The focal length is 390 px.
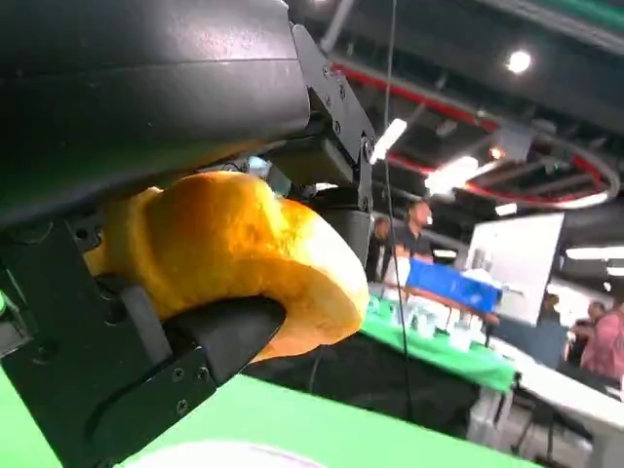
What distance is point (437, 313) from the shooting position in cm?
92.2

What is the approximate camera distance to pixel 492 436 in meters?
0.841

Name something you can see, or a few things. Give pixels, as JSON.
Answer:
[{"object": "bread", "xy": [235, 256]}]

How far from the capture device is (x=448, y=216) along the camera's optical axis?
5.444 meters

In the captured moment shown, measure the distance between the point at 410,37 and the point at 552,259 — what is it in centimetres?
246.6

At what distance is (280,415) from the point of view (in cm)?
41.6

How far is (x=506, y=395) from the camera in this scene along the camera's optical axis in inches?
33.80

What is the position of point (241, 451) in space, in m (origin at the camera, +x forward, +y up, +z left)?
(0.280, -0.160, 0.056)

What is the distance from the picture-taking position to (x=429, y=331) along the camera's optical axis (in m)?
0.908

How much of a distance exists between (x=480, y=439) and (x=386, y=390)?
23.8 cm

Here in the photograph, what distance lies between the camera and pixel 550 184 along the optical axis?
475.7 cm

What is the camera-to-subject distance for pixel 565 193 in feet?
15.190

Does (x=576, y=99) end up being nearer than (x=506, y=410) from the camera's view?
No

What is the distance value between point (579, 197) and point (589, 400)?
13.840ft

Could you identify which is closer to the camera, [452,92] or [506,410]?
[506,410]

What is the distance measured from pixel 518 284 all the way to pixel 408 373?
65.7 cm

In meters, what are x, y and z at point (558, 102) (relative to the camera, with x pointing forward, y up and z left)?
(3.090, 1.084, -1.959)

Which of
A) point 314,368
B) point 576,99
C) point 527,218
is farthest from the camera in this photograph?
point 576,99
